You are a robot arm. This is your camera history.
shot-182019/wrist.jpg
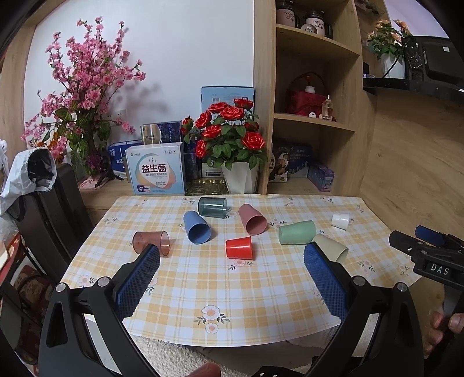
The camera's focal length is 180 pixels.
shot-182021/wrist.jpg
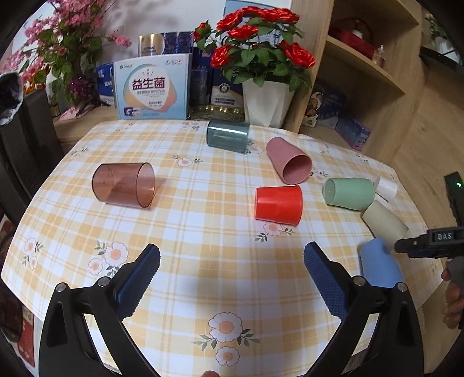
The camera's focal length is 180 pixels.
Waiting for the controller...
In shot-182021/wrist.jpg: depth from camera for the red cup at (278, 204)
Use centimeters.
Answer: 24.8
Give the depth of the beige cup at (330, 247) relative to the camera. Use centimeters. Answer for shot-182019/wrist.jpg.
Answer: 41.8
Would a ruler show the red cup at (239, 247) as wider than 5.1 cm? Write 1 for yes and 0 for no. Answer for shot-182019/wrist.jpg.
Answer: 1
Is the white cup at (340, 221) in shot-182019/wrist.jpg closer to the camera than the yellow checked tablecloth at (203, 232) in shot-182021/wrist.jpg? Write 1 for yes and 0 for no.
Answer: 0
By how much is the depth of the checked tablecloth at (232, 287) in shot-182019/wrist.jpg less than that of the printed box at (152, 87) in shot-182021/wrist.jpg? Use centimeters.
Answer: 9.5
